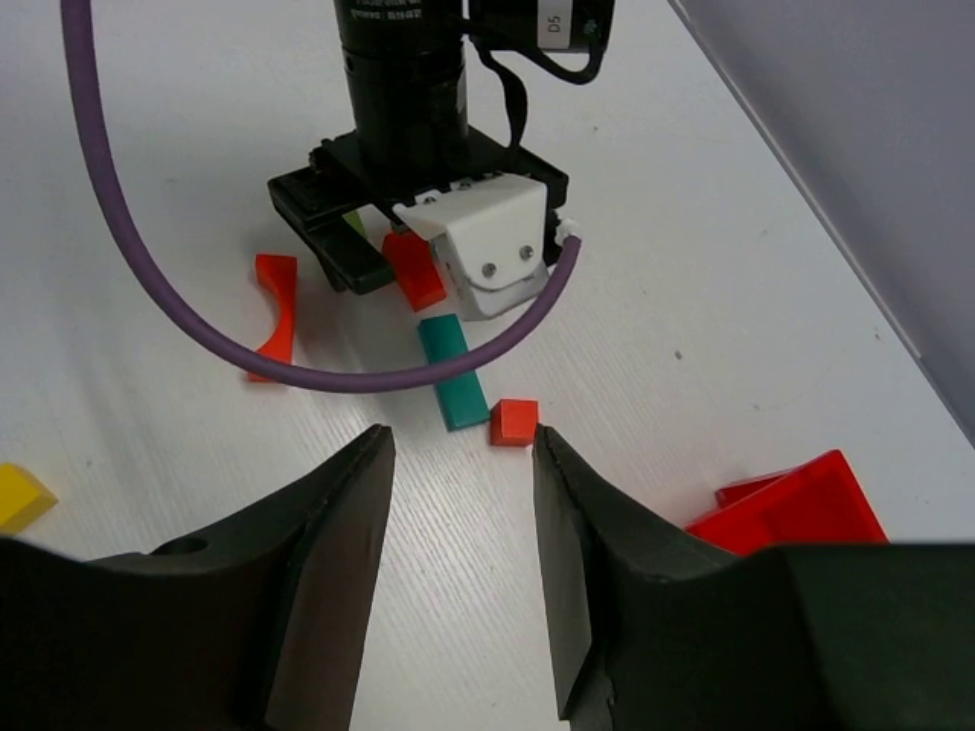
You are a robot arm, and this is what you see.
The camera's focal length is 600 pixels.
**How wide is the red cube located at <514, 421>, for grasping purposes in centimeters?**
2.9 centimeters

